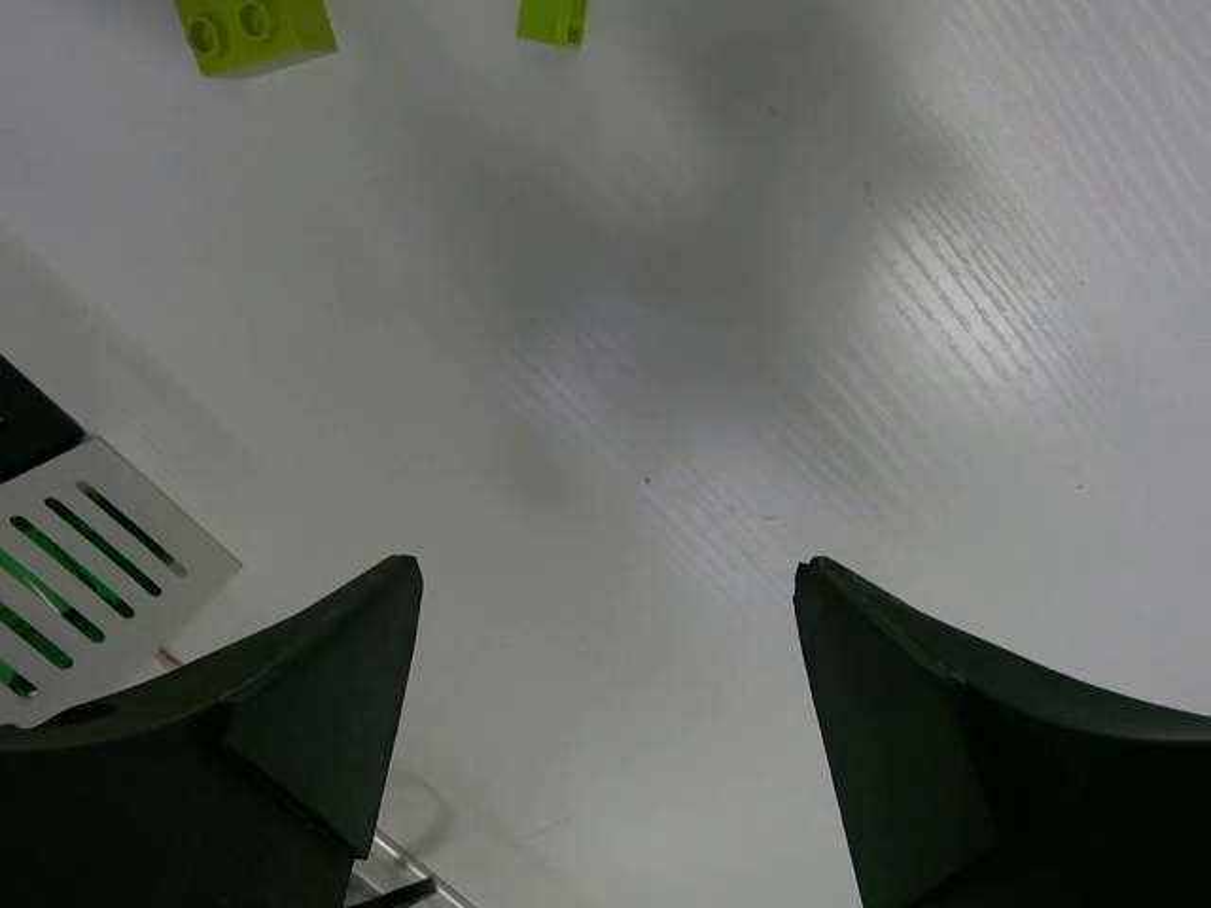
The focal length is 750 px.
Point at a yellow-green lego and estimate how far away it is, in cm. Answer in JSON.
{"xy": [237, 36], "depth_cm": 19.0}
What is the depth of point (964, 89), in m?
0.178
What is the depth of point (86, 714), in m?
0.075
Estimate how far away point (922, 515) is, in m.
0.228
